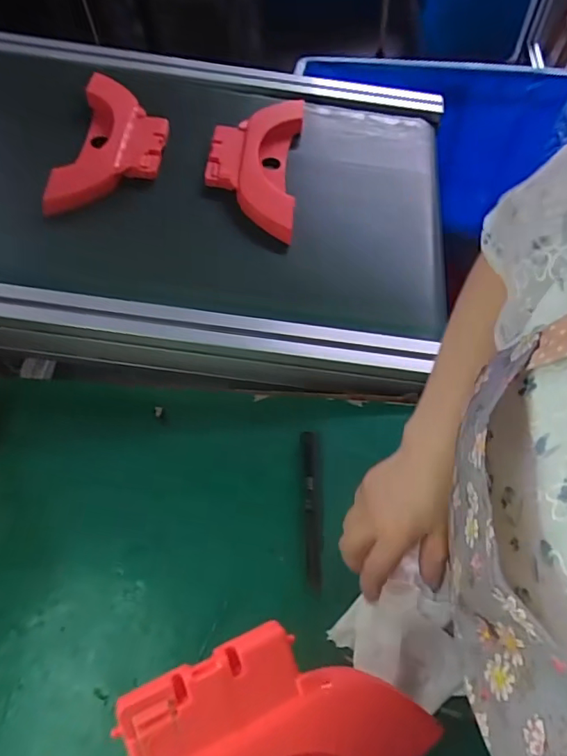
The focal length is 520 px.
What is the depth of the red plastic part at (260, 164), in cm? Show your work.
Edge pixels: (299, 100), (286, 246)
Real size ≈ 18.6 cm
Size in pixels = sqrt((299 - 286)^2 + (246 - 100)^2) = 147 px
Distance from the camera = focal length * real size / size in pixels = 520 * 18.6 / 147 = 65.8 cm
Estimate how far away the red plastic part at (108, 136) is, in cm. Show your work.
Edge pixels: (106, 76), (47, 217)
Real size ≈ 19.3 cm
Size in pixels = sqrt((106 - 47)^2 + (217 - 76)^2) = 153 px
Distance from the camera = focal length * real size / size in pixels = 520 * 19.3 / 153 = 65.6 cm
